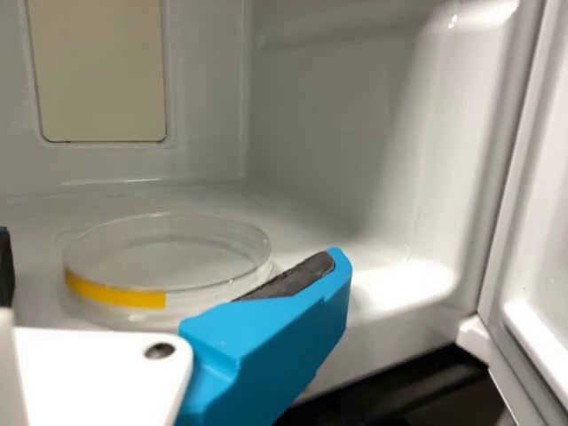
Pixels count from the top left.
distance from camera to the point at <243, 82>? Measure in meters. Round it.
0.39 meters
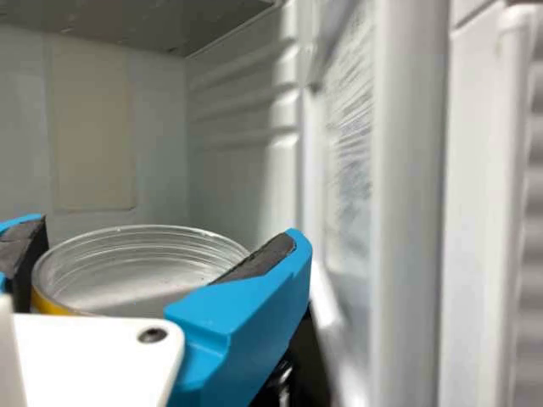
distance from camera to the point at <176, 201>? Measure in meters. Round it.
0.60 meters
